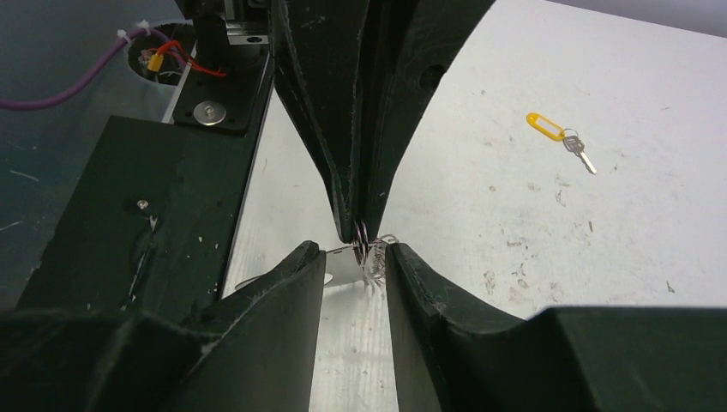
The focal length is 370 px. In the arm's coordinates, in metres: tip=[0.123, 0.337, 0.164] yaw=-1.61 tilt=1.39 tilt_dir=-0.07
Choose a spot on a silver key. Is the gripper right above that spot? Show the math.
Silver key: at (573, 145)
Where the gripper would land: (321, 331)
Error right in the picture ≈ 0.284 m
Error up in the picture ≈ 0.219 m
Picture right, in the arm's axes = (cos(yaw), sin(yaw)) = (cos(-1.61), sin(-1.61)) = (-0.039, -0.999)
Picture up, in the arm's axes = (-sin(yaw), cos(yaw)) = (0.999, -0.039)
Move = error right × picture right + error up × picture up = 0.284 × (-0.039, -0.999) + 0.219 × (0.999, -0.039) = (0.208, -0.292) m
New position = tip + move = (0.123, 0.337) + (0.208, -0.292) = (0.331, 0.045) m
Distance to move = √(0.208² + (-0.292)²) = 0.359 m
Lined up (within 0.02 m)? 0.359 ≥ 0.02, so no
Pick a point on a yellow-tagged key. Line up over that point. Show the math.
Yellow-tagged key: at (538, 122)
Where the gripper would land: (321, 331)
Error right in the picture ≈ 0.245 m
Error up in the picture ≈ 0.249 m
Picture right, in the arm's axes = (cos(yaw), sin(yaw)) = (cos(-1.61), sin(-1.61)) = (-0.039, -0.999)
Picture up, in the arm's axes = (-sin(yaw), cos(yaw)) = (0.999, -0.039)
Move = error right × picture right + error up × picture up = 0.245 × (-0.039, -0.999) + 0.249 × (0.999, -0.039) = (0.239, -0.254) m
New position = tip + move = (0.123, 0.337) + (0.239, -0.254) = (0.362, 0.083) m
Distance to move = √(0.239² + (-0.254)²) = 0.349 m
Lined up before moving (within 0.02 m)? 0.349 ≥ 0.02, so no
